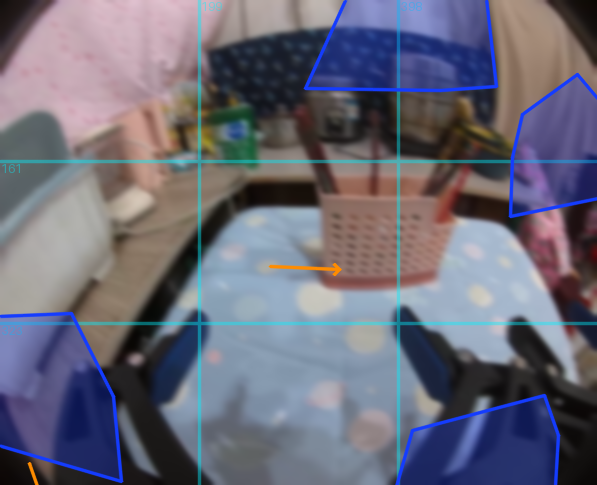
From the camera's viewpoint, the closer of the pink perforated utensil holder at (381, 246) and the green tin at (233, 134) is the pink perforated utensil holder.
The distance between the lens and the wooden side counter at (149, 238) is 0.350 m.
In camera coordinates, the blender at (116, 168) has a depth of 0.449 m.
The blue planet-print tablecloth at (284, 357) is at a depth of 0.245 m.
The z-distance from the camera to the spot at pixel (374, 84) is 0.840 m.
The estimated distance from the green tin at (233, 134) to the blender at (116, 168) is 0.344 m.
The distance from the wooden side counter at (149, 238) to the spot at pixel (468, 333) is 0.527 m.
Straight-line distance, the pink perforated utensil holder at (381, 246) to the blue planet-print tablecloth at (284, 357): 0.180 m.
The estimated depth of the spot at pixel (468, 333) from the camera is 0.228 m.
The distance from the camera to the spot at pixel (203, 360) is 0.241 m.
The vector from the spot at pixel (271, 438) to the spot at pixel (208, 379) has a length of 0.102 m.
